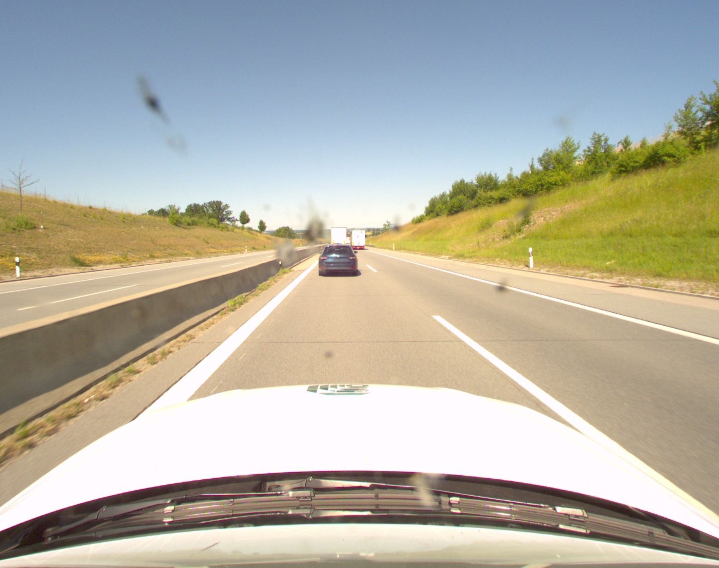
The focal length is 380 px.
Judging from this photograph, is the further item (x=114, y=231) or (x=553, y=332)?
(x=114, y=231)

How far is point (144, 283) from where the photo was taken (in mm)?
16253

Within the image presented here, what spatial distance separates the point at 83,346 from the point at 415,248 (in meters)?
52.7

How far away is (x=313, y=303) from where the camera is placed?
9435 millimetres

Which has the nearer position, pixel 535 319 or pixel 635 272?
pixel 535 319

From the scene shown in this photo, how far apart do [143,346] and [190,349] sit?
0.61 metres

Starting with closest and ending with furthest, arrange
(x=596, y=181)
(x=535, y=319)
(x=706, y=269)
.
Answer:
(x=535, y=319) < (x=706, y=269) < (x=596, y=181)

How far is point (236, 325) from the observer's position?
6980 mm

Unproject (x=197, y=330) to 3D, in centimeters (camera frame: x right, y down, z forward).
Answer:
(-286, 80, 653)

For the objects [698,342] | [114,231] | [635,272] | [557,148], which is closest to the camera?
[698,342]

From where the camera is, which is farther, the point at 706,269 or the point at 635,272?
the point at 635,272

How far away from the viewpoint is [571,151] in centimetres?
4031

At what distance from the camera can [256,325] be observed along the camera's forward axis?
6.93m

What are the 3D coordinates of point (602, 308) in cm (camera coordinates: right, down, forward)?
(529, 49, 884)

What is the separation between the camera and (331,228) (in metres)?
60.7

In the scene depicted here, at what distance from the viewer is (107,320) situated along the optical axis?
457 centimetres

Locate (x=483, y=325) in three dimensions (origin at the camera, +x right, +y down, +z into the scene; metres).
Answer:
(2.17, 0.69, 7.09)

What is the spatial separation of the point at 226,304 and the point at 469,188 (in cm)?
6764

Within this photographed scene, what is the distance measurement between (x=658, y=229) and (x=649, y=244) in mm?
1478

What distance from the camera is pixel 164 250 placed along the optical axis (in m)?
42.2

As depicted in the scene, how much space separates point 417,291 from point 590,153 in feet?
115

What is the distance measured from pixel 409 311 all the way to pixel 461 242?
3491 centimetres

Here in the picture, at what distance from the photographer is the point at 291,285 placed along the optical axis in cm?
1349
